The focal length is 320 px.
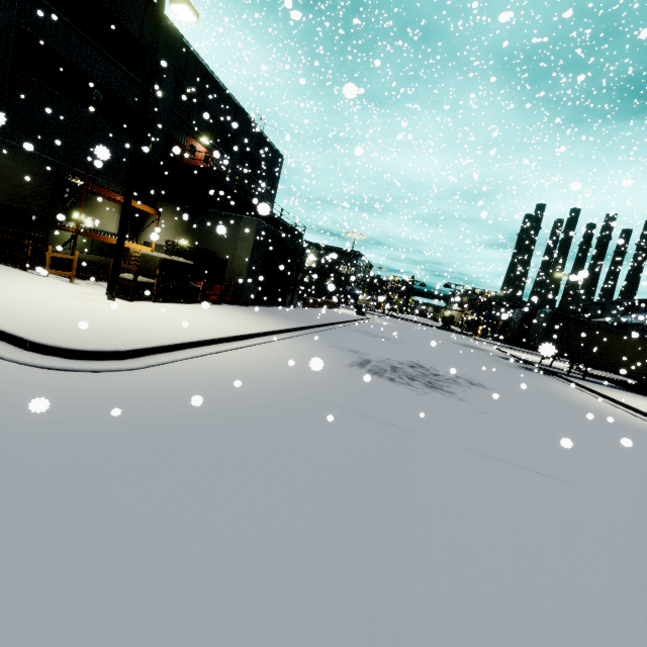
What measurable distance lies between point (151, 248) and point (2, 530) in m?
19.5

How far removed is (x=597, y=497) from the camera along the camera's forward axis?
16.7ft

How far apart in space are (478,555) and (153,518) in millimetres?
3052

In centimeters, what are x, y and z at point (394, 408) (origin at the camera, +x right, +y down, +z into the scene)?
(158, 189, 717)

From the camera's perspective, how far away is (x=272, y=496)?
3.31 m

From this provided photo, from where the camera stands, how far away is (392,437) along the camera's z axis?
5578 mm

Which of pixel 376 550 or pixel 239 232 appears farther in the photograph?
pixel 239 232

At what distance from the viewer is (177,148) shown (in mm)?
5762

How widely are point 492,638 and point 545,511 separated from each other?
2.63 m

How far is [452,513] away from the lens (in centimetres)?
378

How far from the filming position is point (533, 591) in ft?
9.43

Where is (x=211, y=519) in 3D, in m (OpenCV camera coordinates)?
(-0.98, 1.72, 2.84)

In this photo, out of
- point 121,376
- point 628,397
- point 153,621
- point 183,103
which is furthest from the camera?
point 183,103

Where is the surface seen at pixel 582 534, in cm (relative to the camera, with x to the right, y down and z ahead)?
(319, 260, 398)

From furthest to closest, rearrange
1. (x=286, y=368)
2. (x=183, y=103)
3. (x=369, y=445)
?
(x=183, y=103) → (x=286, y=368) → (x=369, y=445)

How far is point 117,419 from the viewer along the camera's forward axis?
4.09 m

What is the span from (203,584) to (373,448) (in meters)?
3.16

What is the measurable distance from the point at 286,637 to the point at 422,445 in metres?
3.99

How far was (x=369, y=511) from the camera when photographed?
11.4 feet

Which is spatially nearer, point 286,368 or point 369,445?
point 369,445

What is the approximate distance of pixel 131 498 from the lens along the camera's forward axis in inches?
112

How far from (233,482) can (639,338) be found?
28114mm

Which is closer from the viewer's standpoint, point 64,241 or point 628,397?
point 64,241
